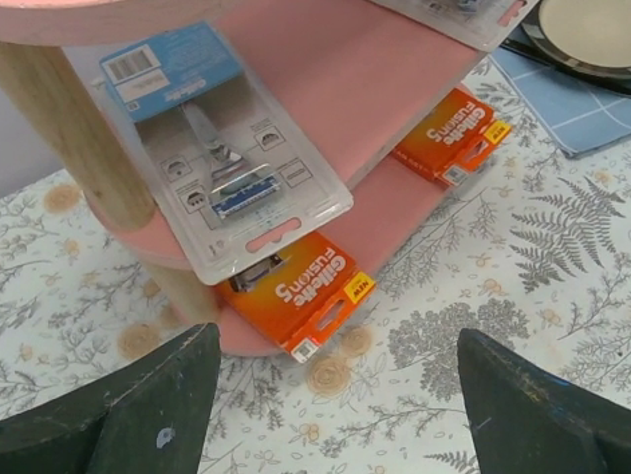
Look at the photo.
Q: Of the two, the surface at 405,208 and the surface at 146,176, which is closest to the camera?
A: the surface at 146,176
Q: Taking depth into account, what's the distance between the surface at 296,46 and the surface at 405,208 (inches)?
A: 7.5 inches
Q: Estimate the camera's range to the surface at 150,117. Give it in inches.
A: 13.7 inches
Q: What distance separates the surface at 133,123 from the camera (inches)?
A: 14.2 inches
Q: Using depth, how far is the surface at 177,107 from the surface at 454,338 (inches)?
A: 12.0 inches
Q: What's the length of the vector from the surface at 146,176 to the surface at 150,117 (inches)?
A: 1.5 inches
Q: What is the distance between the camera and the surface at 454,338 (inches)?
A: 18.6 inches
